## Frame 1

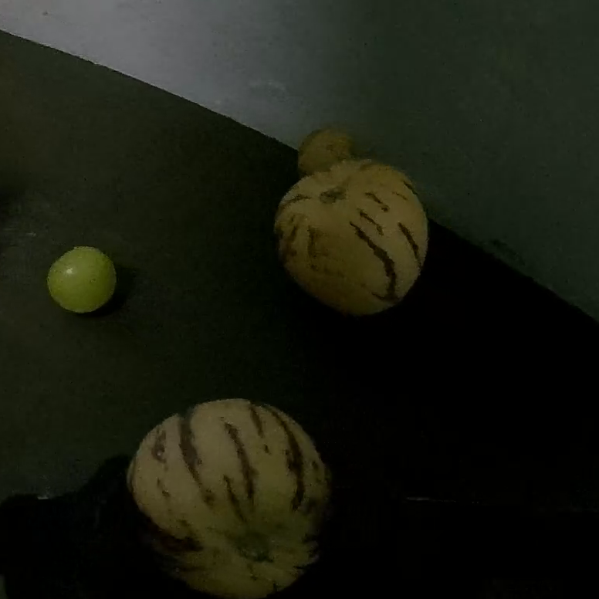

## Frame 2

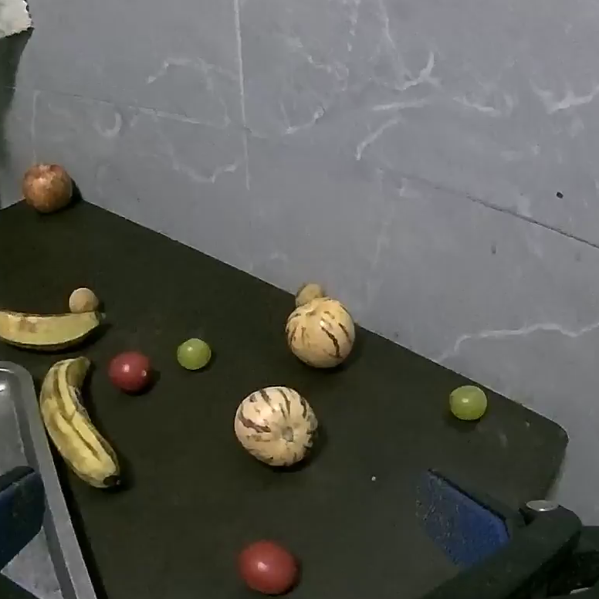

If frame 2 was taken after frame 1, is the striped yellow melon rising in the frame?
no

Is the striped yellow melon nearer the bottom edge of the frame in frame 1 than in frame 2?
no

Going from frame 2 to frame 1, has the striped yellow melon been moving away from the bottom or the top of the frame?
the bottom

